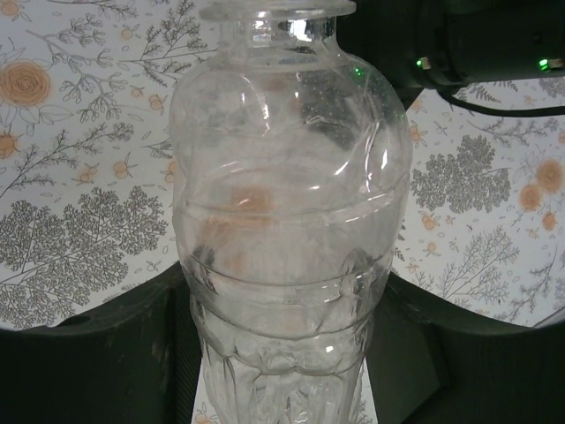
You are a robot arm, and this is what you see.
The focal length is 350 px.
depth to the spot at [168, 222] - 31 cm
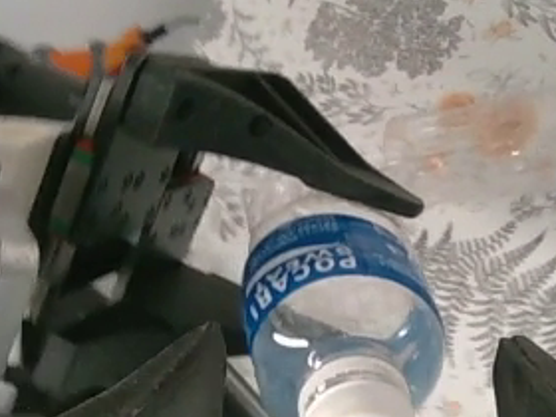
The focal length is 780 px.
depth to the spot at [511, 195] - 49 cm
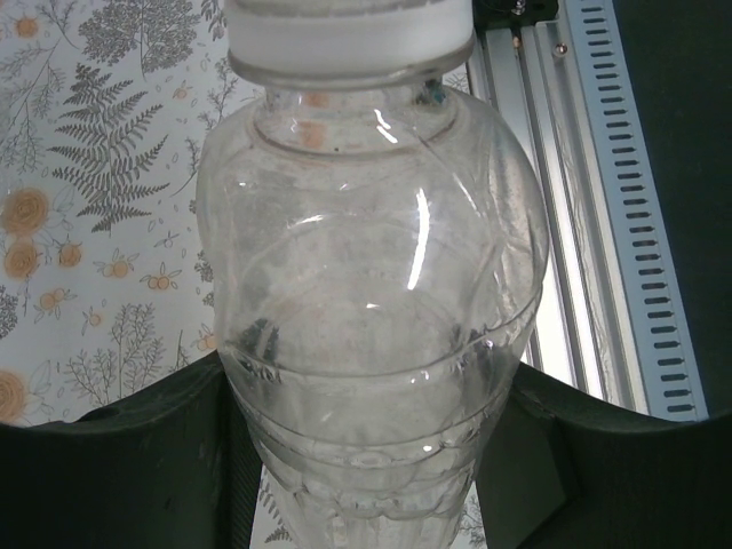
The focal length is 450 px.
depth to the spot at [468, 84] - 37 cm
